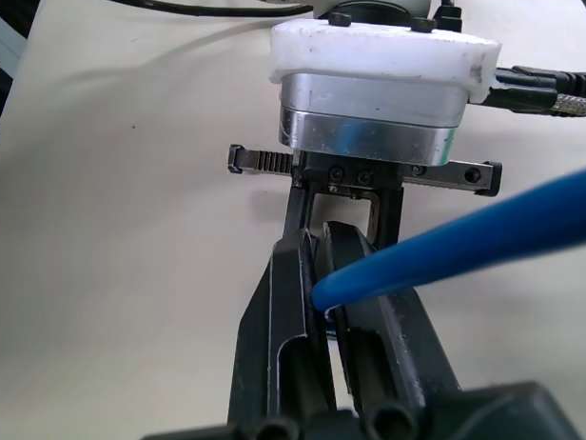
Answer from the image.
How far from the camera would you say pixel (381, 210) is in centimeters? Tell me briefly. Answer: The depth is 13.9 centimetres.
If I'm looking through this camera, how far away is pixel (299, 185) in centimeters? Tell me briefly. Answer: Roughly 13.8 centimetres from the viewpoint.
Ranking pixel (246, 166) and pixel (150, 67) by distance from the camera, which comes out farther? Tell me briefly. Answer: Probably pixel (150, 67).
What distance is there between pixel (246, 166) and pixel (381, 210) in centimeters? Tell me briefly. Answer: They're about 6.0 centimetres apart.
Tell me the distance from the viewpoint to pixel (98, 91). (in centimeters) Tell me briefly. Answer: 21.6 centimetres, roughly.
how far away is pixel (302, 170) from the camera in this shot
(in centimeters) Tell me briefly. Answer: Its depth is about 13.4 centimetres.
